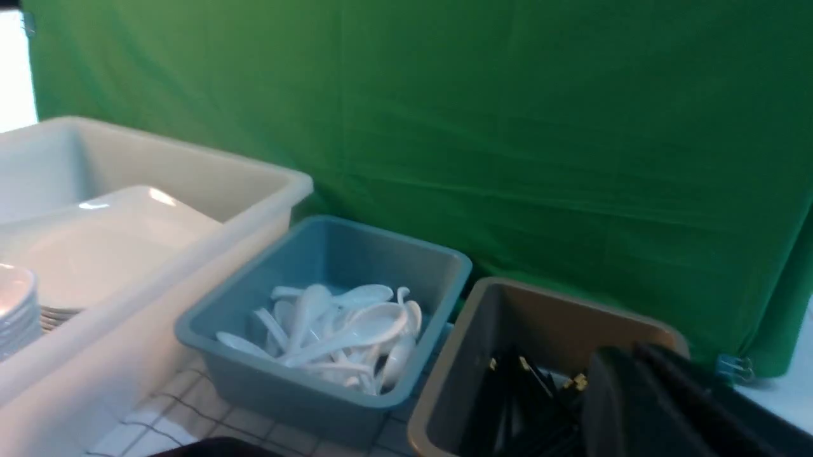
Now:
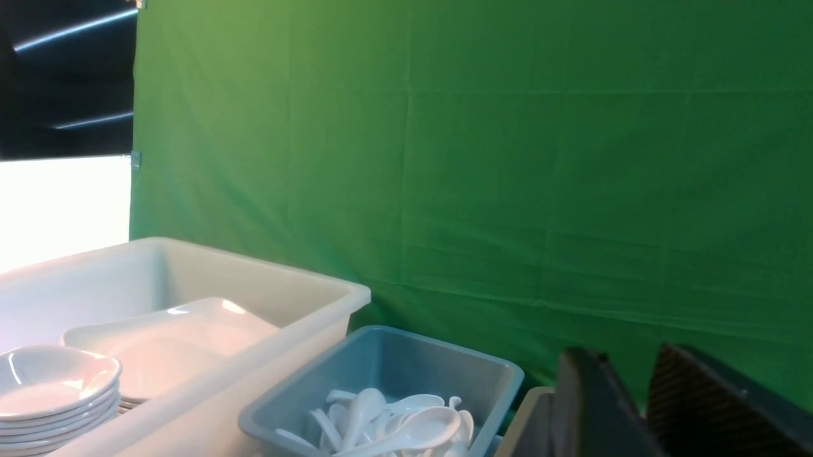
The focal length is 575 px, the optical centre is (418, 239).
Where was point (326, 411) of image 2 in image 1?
[271, 309]
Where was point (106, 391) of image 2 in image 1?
[21, 308]
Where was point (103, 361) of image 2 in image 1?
[15, 272]
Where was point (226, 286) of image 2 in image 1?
[154, 172]
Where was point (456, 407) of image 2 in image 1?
[404, 299]
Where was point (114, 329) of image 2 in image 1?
[31, 225]
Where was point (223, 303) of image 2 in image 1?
[152, 193]
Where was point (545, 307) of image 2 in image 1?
[496, 196]
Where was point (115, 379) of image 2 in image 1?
[32, 293]
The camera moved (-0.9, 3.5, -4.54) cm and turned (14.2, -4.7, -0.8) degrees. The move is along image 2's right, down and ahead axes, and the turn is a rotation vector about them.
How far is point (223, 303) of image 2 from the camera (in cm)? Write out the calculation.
Match in image 1: (152, 193)
Lens distortion: small
Without the rotation = (152, 193) rotated by (-14.2, 4.7, 0.8) degrees = (205, 332)
Shift in y = 332 - 303 = 29 px
Pixels from centre = 332 - 239 = 93 px
Depth = (focal length × move down - pixels from centre × move ahead) / shift = (575 × 3.5 - 93 × (-4.54)) / 29 = (2012.5 - (-422.22)) / 29 = 2434.72 / 29 = 84.0 cm
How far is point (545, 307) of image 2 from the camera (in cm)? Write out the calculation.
Match in image 1: (496, 196)
Lens distortion: small
Without the rotation = (496, 196) rotated by (-14.2, 4.7, 0.8) degrees = (546, 342)
Shift in y = 342 - 307 = 35 px
Pixels from centre = 342 - 239 = 103 px
Depth = (focal length × move down - pixels from centre × move ahead) / shift = (575 × 3.5 - 103 × (-4.54)) / 35 = (2012.5 - (-467.62)) / 35 = 2480.12 / 35 = 70.9 cm
